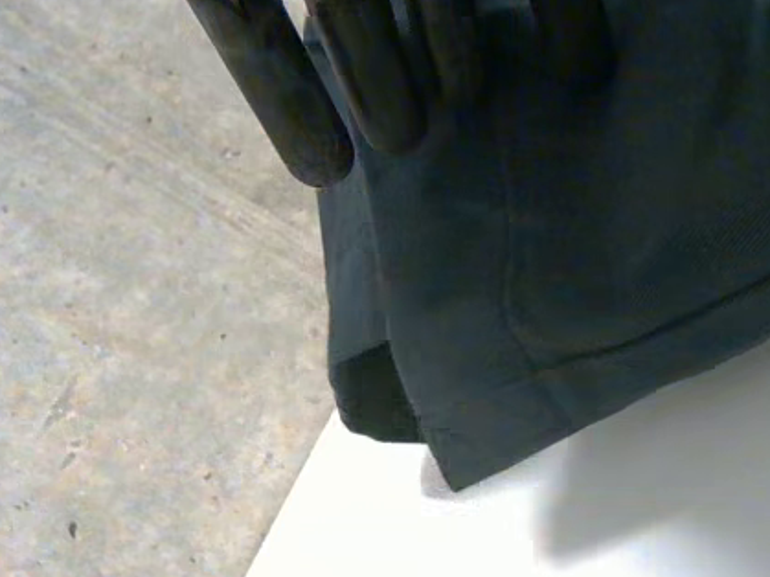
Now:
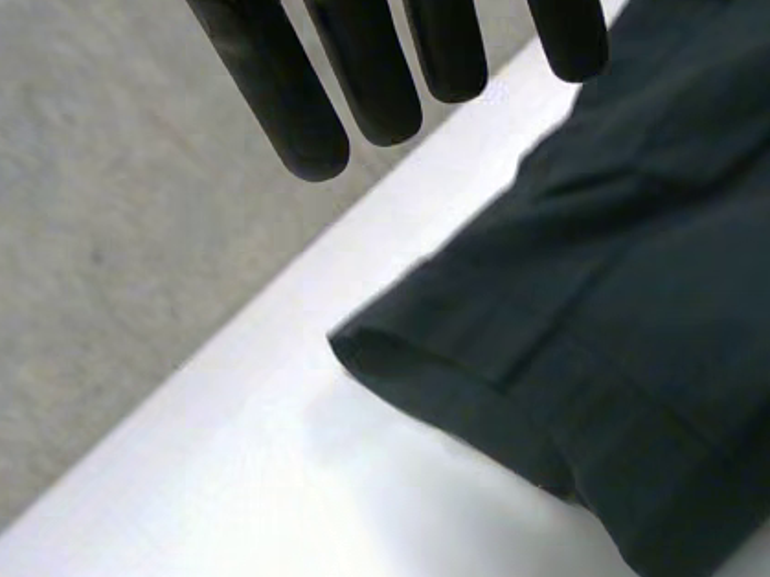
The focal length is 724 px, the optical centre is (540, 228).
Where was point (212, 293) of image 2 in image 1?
[231, 517]
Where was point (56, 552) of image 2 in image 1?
out of view
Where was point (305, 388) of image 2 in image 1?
out of view
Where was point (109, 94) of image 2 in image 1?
[32, 324]
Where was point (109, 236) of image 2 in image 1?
[80, 495]
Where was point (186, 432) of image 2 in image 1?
out of view
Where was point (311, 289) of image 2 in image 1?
[343, 471]
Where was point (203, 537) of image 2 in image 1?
out of view
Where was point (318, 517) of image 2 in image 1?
out of view
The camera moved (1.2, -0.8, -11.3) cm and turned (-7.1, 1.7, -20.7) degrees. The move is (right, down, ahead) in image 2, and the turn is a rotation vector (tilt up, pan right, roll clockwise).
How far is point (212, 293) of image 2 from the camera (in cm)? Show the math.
Match in image 1: (231, 517)
Lens distortion: small
With the camera's turn undone = (231, 517) rotated by (7.1, -1.7, 20.7) degrees = (150, 295)
Disparity in x = 150 − 212 = -62 px
Pixels from centre = 150 − 540 = -390 px
Depth = (focal length × move right − pixels from centre × move ahead) ÷ disparity = (724 × 1.2 − (-390) × (-11.3)) ÷ (-62) = (868.8 − 4407) ÷ (-62) = -3538.2 ÷ (-62) = 57.1 cm
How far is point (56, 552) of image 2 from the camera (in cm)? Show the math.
Match in image 1: out of view, so can't triangulate
Depth by eye ≈ 41.8 cm
